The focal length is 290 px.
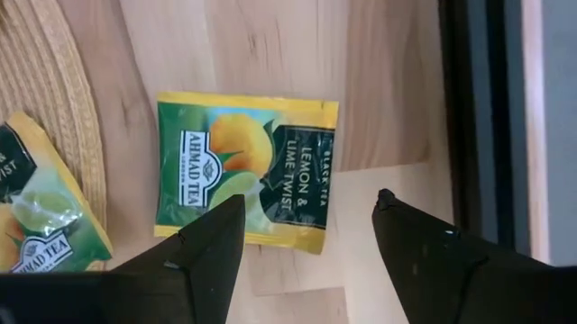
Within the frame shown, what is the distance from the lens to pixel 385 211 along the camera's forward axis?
9.4 centimetres

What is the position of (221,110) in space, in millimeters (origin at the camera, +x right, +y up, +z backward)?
(-28, 21, -124)

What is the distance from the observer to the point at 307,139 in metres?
0.13

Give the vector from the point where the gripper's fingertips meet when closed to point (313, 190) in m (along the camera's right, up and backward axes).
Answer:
(0.001, 0.005, -0.018)

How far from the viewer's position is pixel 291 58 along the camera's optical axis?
125 mm

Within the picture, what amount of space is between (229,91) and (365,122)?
0.06 meters

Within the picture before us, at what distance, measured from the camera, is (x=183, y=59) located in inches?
4.94

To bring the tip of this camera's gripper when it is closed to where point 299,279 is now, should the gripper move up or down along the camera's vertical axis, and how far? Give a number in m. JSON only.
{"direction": "down", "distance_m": 0.038}

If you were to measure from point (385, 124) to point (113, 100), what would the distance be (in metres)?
0.12

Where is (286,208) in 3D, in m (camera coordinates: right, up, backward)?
(0.000, -0.021, -0.129)

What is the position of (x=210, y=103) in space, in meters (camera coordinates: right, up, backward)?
(-0.032, 0.024, -0.124)

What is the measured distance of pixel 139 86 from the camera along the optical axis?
0.13 metres

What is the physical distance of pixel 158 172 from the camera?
0.13m

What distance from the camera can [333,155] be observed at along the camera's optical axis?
0.13 metres

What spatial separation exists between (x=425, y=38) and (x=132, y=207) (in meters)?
0.15

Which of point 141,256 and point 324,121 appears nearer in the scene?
point 141,256

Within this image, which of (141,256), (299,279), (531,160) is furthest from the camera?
(299,279)

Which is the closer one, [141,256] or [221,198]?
[141,256]

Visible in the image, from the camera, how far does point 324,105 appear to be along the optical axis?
12.5 centimetres

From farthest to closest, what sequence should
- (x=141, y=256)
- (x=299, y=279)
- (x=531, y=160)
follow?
(x=299, y=279)
(x=531, y=160)
(x=141, y=256)

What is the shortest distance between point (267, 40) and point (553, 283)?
0.12m

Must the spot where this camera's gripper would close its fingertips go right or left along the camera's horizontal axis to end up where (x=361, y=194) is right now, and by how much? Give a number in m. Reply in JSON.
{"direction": "right", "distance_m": 0.023}

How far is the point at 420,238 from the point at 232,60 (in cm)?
9.9

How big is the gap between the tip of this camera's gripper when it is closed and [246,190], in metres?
0.03

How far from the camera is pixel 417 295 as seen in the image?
7.8 centimetres

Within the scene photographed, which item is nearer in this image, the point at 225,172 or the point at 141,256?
the point at 141,256

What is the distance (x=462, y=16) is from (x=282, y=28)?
0.07 meters
